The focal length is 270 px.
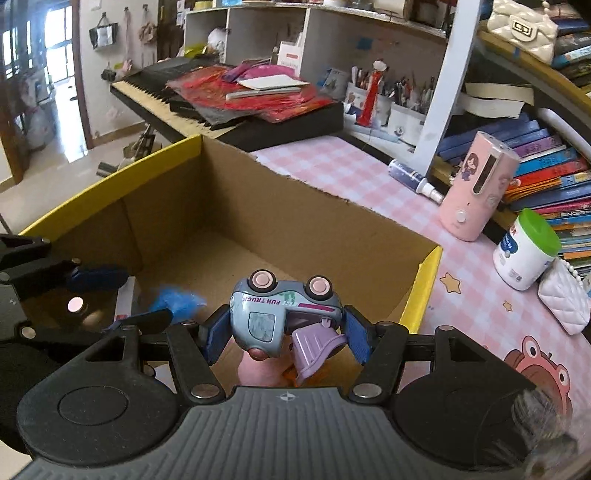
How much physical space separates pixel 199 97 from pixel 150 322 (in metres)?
0.517

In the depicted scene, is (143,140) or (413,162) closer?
(413,162)

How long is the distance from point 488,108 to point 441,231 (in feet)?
0.808

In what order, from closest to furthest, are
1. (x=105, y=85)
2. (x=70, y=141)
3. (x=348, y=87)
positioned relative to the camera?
1. (x=348, y=87)
2. (x=105, y=85)
3. (x=70, y=141)

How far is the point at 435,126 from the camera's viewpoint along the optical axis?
39.8 centimetres

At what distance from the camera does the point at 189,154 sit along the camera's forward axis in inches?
9.50

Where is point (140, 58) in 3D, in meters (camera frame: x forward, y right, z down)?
(1.673, -1.207, -1.558)

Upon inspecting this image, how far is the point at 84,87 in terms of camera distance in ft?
4.921

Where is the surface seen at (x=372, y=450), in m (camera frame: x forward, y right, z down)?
(0.038, 0.016, 0.037)

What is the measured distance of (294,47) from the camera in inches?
25.35

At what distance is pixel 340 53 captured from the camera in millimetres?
661

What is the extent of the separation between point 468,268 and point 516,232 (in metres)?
0.096

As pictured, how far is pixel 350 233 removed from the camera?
207 millimetres

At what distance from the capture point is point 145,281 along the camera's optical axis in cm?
25.5

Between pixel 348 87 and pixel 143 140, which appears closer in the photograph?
pixel 348 87

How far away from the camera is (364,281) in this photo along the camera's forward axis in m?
0.225

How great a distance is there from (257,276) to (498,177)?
36.4cm

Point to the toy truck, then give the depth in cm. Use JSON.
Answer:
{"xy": [281, 310], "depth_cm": 12.1}
